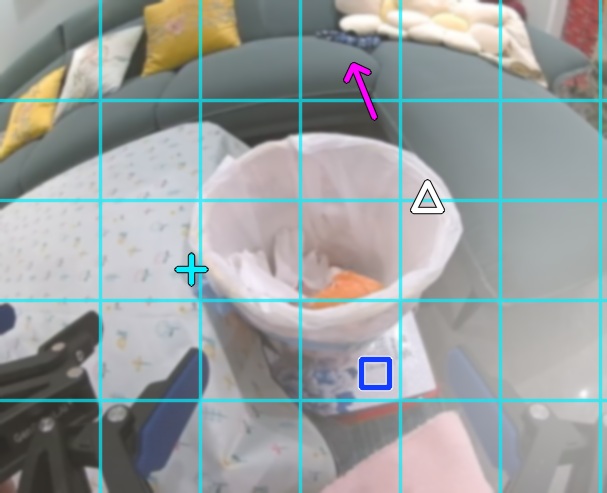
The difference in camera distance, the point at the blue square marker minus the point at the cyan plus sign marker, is 146 millimeters.
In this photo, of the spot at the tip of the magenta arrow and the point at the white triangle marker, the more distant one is the spot at the tip of the magenta arrow.
